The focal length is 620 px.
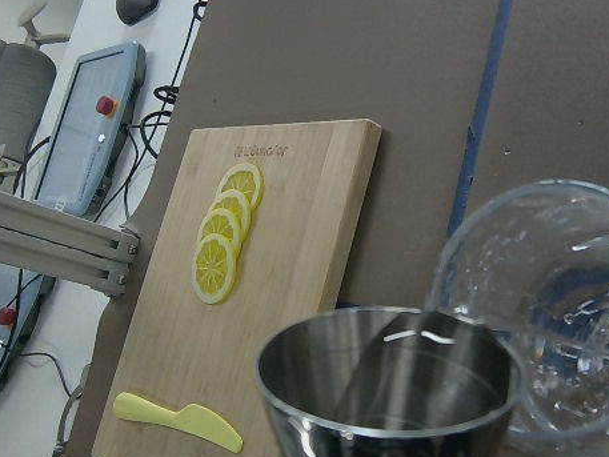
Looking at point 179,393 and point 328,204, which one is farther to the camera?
point 179,393

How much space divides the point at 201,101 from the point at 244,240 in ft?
0.711

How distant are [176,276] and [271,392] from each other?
15.86 inches

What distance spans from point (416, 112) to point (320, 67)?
130 millimetres

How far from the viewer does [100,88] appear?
1055 mm

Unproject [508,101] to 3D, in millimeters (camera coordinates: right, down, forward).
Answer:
(134, -83, 403)

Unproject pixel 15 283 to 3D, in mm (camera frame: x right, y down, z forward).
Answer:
(-478, 90, 1044)

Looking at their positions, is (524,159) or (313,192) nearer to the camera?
(524,159)

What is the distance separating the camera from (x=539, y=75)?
1.290ft

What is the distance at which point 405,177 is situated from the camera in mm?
443

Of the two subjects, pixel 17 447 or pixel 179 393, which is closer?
pixel 179 393

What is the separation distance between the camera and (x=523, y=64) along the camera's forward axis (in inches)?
15.89

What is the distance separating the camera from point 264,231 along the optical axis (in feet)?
1.667

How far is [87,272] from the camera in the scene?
0.627 metres

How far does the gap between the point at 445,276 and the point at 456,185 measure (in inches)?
9.70

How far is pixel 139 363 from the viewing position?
1.879 feet

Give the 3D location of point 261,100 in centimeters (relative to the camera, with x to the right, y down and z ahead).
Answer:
(-4.1, -12.2, 59.6)

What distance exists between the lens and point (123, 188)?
950mm

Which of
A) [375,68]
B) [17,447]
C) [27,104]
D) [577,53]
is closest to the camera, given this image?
[577,53]

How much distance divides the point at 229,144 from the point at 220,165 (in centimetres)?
2.2

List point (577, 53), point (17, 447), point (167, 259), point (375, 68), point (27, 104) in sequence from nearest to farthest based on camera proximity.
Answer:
point (577, 53), point (375, 68), point (167, 259), point (17, 447), point (27, 104)

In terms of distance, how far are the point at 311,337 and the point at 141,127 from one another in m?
0.612

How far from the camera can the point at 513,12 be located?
1.383ft
